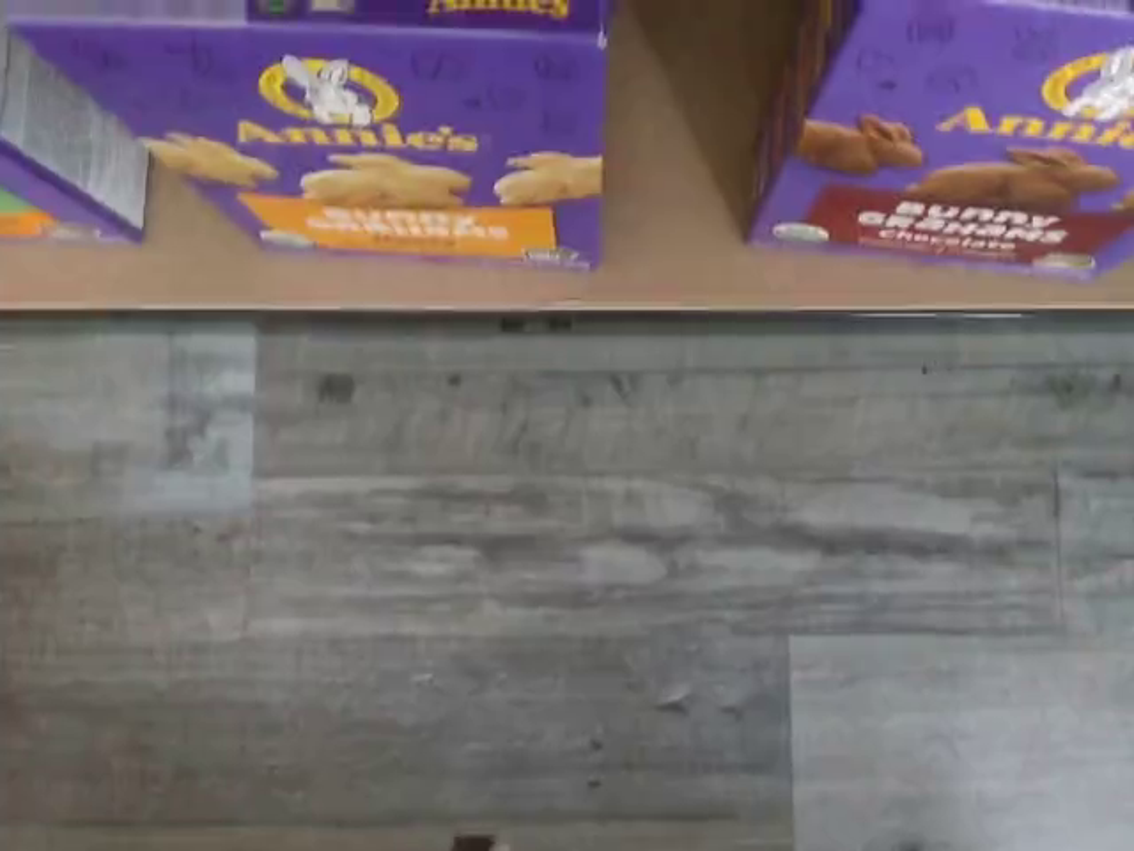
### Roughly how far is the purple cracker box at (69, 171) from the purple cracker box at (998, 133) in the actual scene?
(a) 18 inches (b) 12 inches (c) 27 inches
(b)

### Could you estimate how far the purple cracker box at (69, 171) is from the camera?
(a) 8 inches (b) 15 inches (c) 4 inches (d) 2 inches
(b)

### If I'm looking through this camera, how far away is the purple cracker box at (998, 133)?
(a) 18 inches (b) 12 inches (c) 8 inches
(b)

